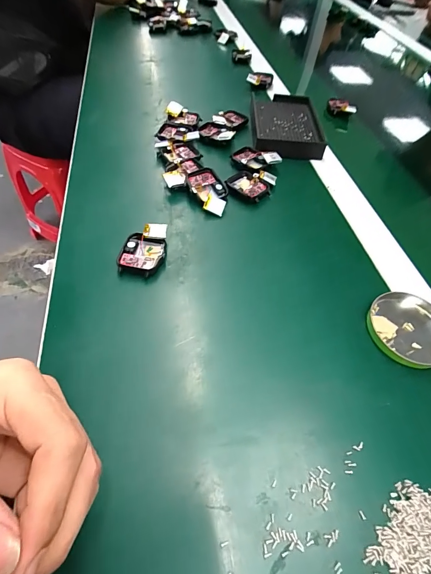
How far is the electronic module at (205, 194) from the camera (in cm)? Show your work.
Opposite edges: (189, 173), (221, 216)
True size ≈ 5.9 cm
Size in pixels = √((221 − 189)² + (216 − 173)²) = 54 px
Focal length ≈ 310 px
Depth = focal length × true size / size in pixels = 310 × 5.9 / 54 = 33.9 cm
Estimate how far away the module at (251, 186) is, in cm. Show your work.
Opposite edges: (225, 184), (272, 184)
True size ≈ 5.3 cm
Size in pixels = 272 − 225 = 47 px
Depth = focal length × true size / size in pixels = 310 × 5.3 / 47 = 35.0 cm
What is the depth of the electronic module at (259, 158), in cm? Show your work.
Opposite edges: (232, 154), (280, 163)
True size ≈ 6.0 cm
Size in pixels = √((280 − 232)² + (163 − 154)²) = 49 px
Depth = focal length × true size / size in pixels = 310 × 6.0 / 49 = 38.0 cm
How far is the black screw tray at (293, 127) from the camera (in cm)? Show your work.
Opposite edges: (252, 134), (324, 134)
True size ≈ 10.0 cm
Size in pixels = 324 − 252 = 72 px
Depth = focal length × true size / size in pixels = 310 × 10.0 / 72 = 43.1 cm
